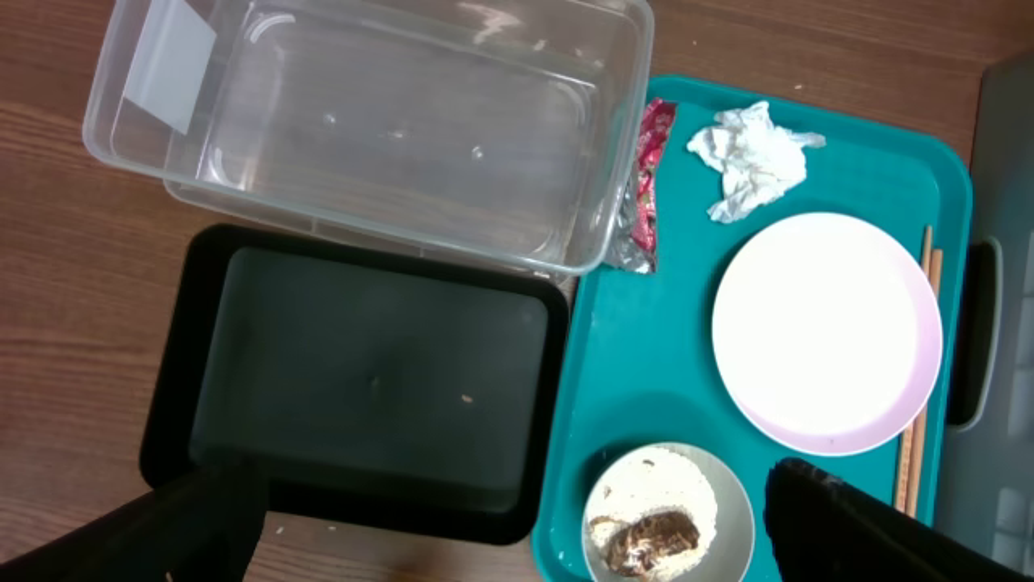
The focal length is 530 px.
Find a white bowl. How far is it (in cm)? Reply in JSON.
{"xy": [731, 527], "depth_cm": 37.9}
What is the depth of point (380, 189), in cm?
40.9
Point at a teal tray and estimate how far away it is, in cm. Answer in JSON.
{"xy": [643, 395], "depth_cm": 41.1}
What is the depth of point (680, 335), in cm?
41.6
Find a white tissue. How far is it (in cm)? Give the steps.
Pixel: (748, 147)
Opposite edges: (729, 111), (778, 197)
Size in the image = √((778 − 729)² + (197 − 111)²) = 99 px
Actual size ≈ 7.7 cm
Depth = focal length × actual size / size in the image = 530 × 7.7 / 99 = 41.2 cm
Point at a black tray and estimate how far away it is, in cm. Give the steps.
Pixel: (361, 362)
Opposite edges: (165, 352), (551, 420)
Size in the image = √((551 − 165)² + (420 − 352)²) = 392 px
Actual size ≈ 27.7 cm
Depth = focal length × actual size / size in the image = 530 × 27.7 / 392 = 37.5 cm
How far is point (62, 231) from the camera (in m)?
0.391
